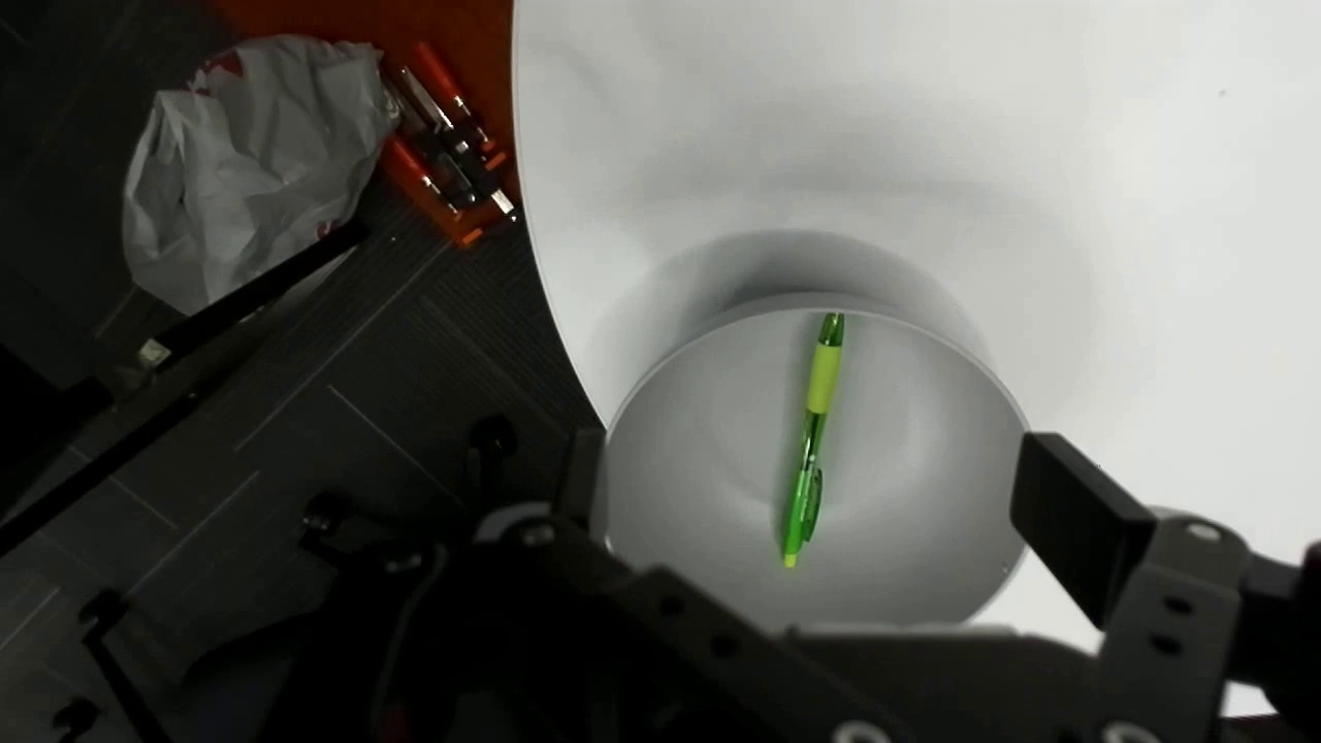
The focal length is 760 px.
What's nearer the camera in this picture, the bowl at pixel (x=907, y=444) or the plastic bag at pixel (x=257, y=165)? bowl
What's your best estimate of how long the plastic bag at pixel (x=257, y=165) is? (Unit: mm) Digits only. 339
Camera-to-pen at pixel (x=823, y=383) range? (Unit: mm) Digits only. 328
